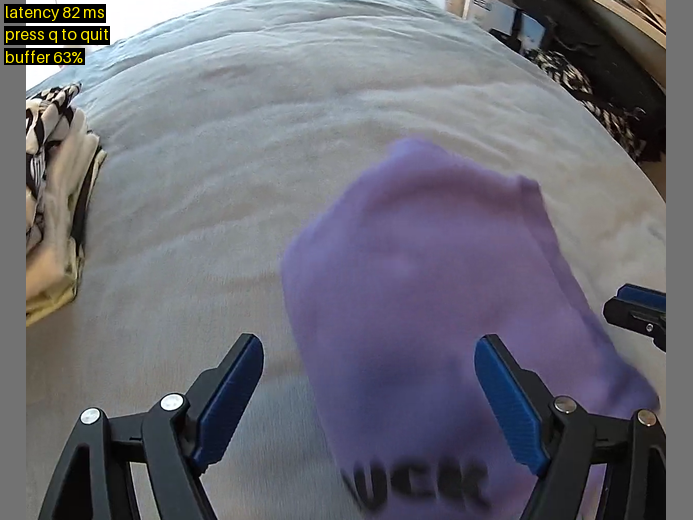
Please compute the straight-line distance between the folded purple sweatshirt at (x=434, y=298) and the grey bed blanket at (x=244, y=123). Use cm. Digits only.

31.5

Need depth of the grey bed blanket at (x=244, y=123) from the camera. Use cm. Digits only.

34.8

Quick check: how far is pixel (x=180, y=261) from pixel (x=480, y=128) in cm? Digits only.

38.2

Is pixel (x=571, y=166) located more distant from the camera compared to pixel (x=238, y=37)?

no

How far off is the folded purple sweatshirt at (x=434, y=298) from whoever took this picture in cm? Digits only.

16.3

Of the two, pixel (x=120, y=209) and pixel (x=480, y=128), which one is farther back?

pixel (x=480, y=128)

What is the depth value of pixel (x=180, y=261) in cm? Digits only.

24.5

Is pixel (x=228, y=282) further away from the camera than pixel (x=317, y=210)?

no

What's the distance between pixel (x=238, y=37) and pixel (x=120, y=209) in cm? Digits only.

44.2

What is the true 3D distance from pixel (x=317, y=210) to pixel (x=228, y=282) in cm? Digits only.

9.8

